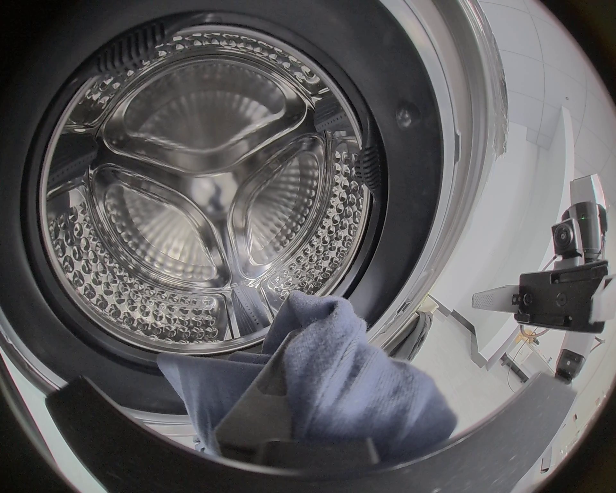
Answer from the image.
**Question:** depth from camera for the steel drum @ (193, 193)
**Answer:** 262 mm.

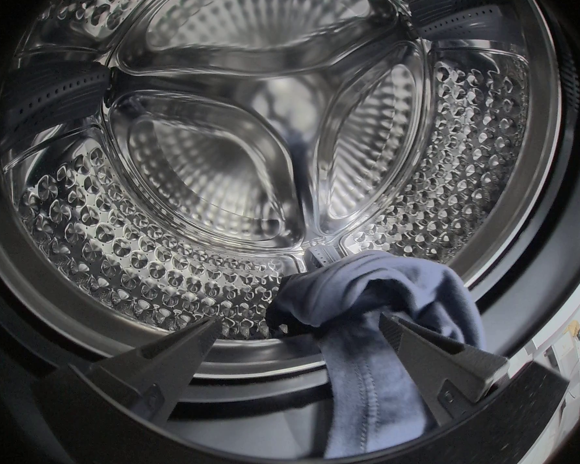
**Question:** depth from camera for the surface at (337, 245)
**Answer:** 318 mm.

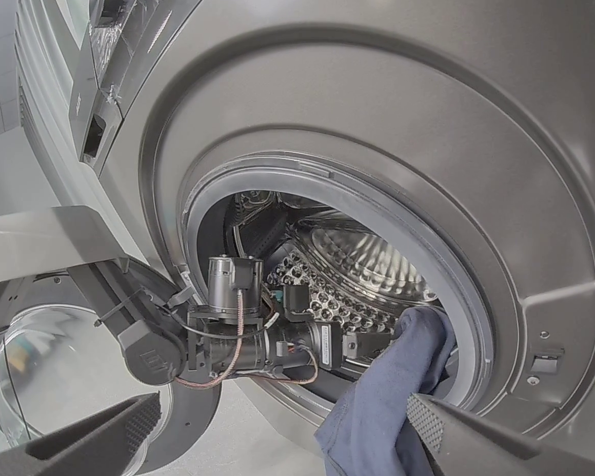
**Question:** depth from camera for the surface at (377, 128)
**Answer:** 119 mm.

